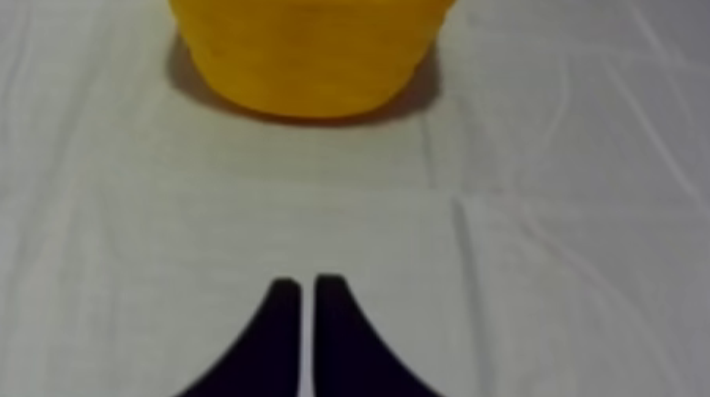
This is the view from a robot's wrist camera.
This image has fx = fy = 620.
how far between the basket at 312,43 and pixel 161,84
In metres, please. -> Close to 0.121 m.
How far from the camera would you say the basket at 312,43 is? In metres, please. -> 0.313 m or so.
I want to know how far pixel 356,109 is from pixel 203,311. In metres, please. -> Estimated: 0.157 m.
